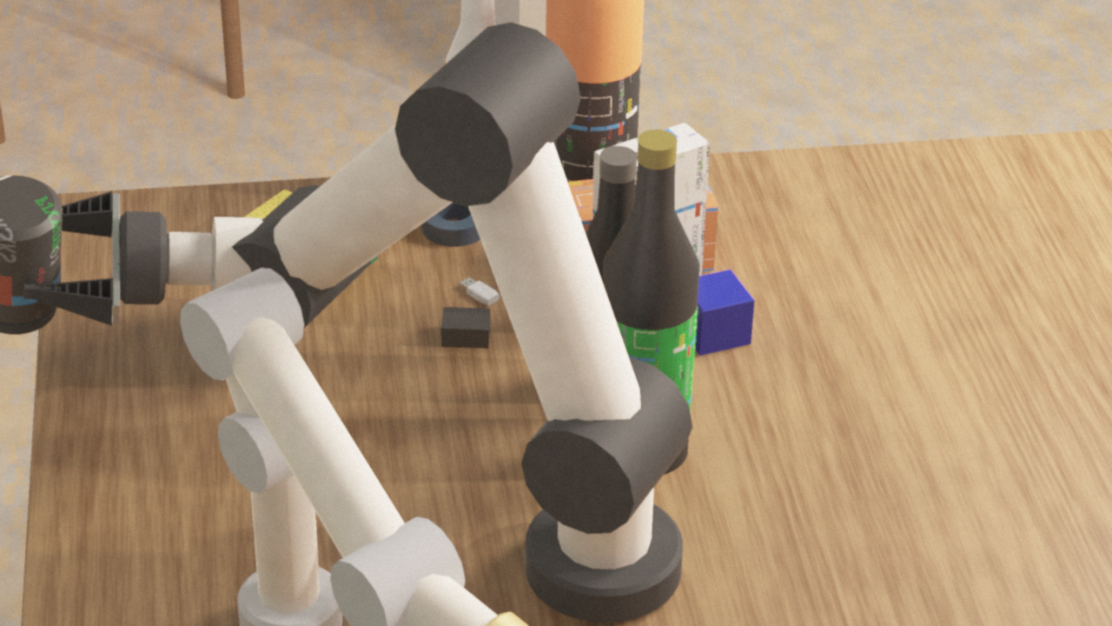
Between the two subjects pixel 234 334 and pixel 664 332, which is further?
pixel 664 332

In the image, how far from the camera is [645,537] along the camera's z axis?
181.0cm

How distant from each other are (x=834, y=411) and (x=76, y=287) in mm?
642

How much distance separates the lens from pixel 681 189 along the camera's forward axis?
2.049 metres

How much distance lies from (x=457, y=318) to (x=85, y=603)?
439 millimetres

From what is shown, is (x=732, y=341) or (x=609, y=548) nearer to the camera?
(x=609, y=548)

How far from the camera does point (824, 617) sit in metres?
1.818

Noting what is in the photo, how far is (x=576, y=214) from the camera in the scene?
66.78 inches

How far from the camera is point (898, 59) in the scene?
3.898 meters

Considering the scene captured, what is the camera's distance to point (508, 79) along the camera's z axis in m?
1.624

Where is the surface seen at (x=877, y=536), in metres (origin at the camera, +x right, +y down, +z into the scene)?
(0.256, 0.178, 1.894)

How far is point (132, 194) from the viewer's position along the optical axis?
2.271 meters

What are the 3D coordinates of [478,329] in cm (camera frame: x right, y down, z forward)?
(-6.8, 1.4, 207.3)

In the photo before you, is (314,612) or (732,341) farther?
(732,341)

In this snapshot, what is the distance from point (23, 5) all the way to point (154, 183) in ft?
1.995

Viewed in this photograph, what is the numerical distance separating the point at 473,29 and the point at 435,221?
18.0 centimetres

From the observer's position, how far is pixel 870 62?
3890 mm

